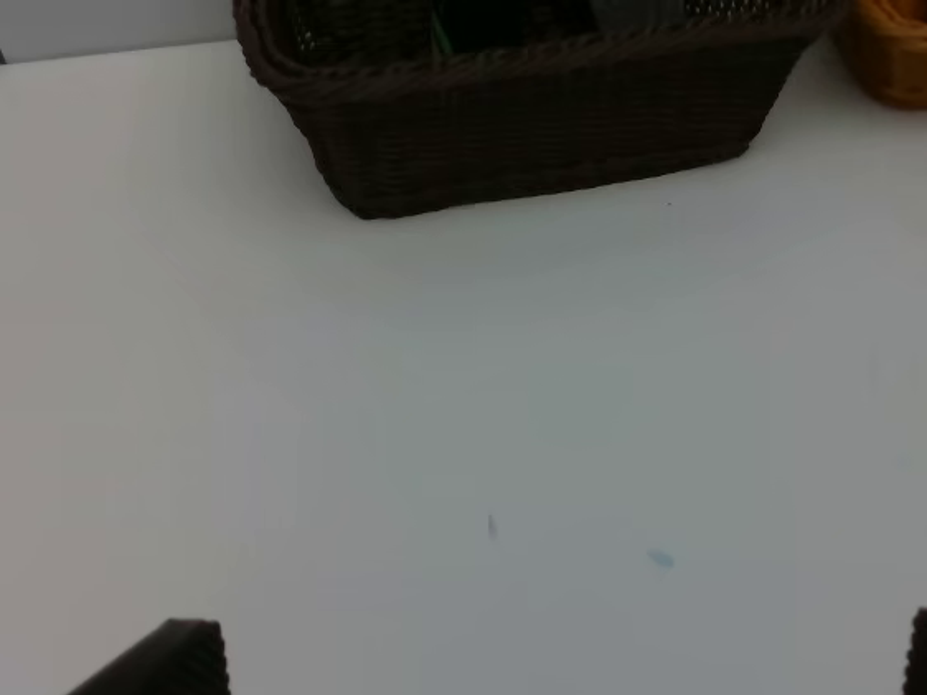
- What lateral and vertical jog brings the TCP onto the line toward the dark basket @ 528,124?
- Left 0.5 centimeters; up 0.6 centimeters
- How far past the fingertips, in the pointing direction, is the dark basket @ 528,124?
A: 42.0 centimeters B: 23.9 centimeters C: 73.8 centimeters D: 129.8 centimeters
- A
